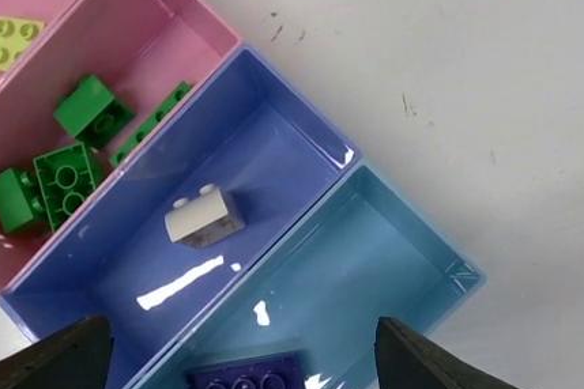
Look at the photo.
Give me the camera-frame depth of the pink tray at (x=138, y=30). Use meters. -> The pink tray at (x=138, y=30) sits about 0.296 m away.
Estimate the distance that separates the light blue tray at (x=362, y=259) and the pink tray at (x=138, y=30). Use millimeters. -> About 178 mm.
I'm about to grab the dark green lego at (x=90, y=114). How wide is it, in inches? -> The dark green lego at (x=90, y=114): about 1.2 in.
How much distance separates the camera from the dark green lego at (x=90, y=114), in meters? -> It's roughly 0.286 m from the lens.
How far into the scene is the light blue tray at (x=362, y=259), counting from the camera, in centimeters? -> The light blue tray at (x=362, y=259) sits about 29.6 cm away.
